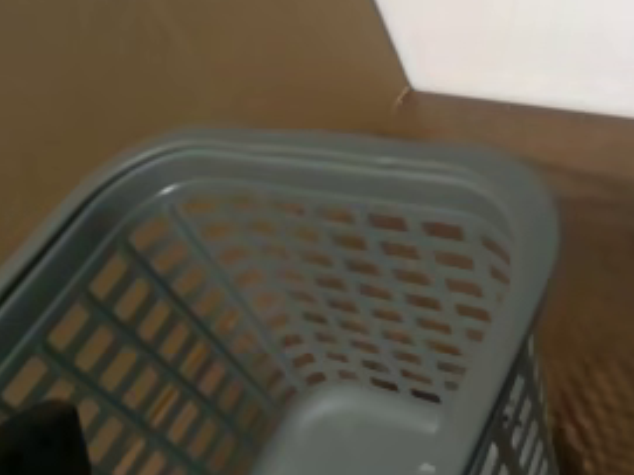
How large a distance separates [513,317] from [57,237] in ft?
0.908

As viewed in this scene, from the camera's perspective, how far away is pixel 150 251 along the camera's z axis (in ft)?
1.624

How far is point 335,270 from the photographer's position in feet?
1.547

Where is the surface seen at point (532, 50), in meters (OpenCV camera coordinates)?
(0.212, -0.184, 0.718)

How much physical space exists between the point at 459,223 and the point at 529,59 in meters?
0.424

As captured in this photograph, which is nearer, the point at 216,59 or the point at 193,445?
the point at 193,445

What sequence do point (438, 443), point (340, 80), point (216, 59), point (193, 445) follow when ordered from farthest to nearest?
point (340, 80)
point (216, 59)
point (193, 445)
point (438, 443)

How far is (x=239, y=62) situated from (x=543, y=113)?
31.5 cm

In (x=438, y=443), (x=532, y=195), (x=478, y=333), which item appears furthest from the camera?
(x=478, y=333)

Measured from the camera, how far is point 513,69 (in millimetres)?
754

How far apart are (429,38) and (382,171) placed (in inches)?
18.14

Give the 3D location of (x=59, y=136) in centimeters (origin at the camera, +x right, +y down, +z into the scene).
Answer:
(-18.4, -7.5, 58.6)

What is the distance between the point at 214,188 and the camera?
468mm

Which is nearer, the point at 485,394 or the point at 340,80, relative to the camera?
the point at 485,394

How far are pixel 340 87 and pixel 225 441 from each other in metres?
0.379

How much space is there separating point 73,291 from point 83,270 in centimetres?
1.3

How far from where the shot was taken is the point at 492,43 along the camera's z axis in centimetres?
74.4

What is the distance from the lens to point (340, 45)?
0.776 m

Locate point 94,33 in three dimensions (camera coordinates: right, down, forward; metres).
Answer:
(-0.162, -0.152, 0.585)

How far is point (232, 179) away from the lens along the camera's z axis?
455mm

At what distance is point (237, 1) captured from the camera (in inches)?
26.38

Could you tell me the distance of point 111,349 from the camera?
18.98 inches
